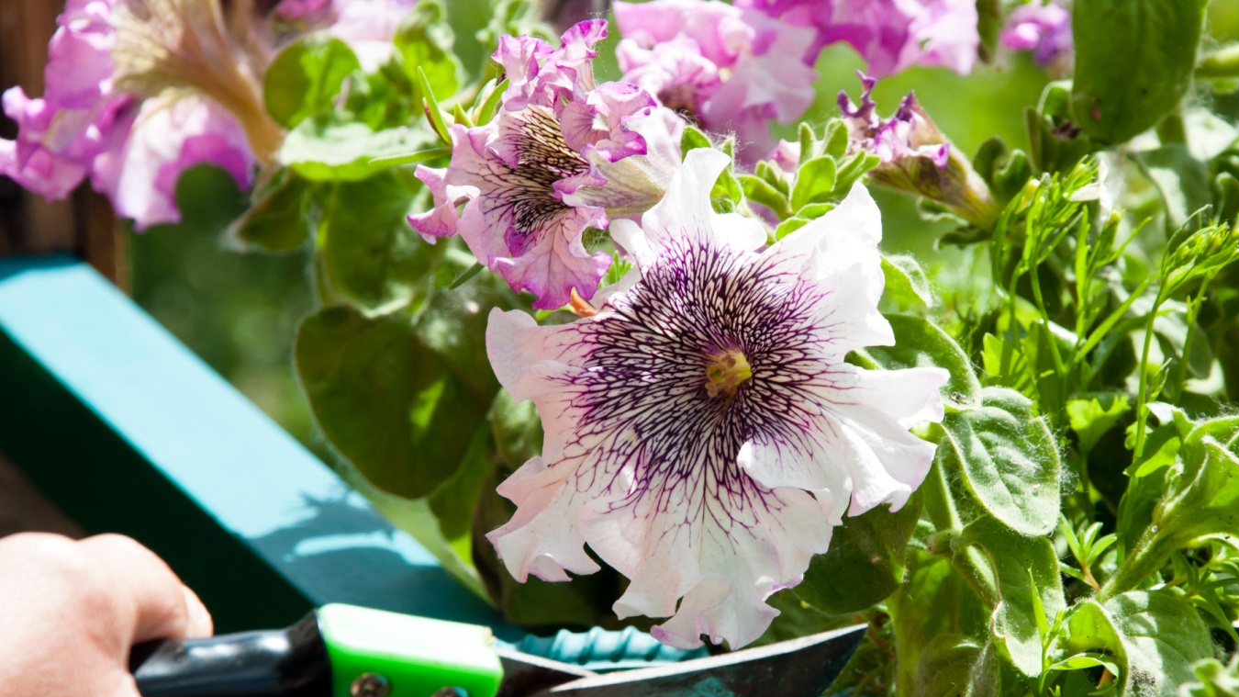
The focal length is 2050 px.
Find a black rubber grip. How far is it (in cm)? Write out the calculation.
Position in the image: (241, 687)
Endpoints: (139, 684), (330, 690)
Span in pixels = √((330 − 139)² + (690 − 684)²) = 191 px
Physical span ≈ 4.1 cm
Distance from the camera = focal length × physical span ÷ span in pixels = 2050 × 4.1 ÷ 191 = 44.0 cm
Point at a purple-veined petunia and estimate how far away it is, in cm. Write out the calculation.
Position in the image: (711, 413)
Endpoints: (565, 577), (865, 193)
Span in pixels = √((865 − 565)² + (577 − 193)²) = 487 px
Physical span ≈ 10.3 cm
Distance from the camera = focal length × physical span ÷ span in pixels = 2050 × 10.3 ÷ 487 = 43.4 cm
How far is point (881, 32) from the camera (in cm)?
55.6
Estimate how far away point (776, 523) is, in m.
0.432
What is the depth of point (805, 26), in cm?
55.4
